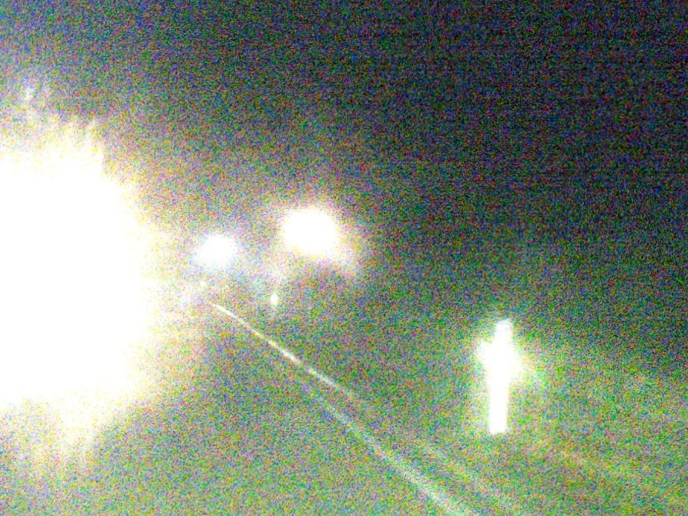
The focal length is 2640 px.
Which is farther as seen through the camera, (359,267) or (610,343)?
(359,267)

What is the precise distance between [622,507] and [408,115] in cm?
4492

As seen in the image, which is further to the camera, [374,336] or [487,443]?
[374,336]

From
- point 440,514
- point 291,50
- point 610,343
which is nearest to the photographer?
point 440,514

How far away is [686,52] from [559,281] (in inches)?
442

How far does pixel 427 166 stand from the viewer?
60.2 meters

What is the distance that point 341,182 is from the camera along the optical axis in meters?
60.4

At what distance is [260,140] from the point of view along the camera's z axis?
198 ft

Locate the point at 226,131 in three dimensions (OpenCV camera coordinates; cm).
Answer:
(-269, -288, 6026)

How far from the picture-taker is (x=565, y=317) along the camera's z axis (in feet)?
70.9

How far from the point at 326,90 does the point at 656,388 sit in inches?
1713

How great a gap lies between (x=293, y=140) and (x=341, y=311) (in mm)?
4032

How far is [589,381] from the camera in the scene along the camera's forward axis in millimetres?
19740

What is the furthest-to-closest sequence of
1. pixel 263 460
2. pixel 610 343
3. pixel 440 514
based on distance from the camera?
1. pixel 263 460
2. pixel 610 343
3. pixel 440 514

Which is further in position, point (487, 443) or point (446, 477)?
point (487, 443)

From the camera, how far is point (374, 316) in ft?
198

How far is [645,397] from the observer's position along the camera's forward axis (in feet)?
57.2

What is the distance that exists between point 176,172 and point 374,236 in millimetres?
4745

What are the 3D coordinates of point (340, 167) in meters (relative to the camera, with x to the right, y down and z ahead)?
(-0.08, -2.04, 60.31)

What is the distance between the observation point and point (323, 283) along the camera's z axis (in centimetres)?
6035

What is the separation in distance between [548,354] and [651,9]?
1219 centimetres

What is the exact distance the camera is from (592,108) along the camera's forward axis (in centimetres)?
3850

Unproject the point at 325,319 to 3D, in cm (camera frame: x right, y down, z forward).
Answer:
(-43, 141, 6035)
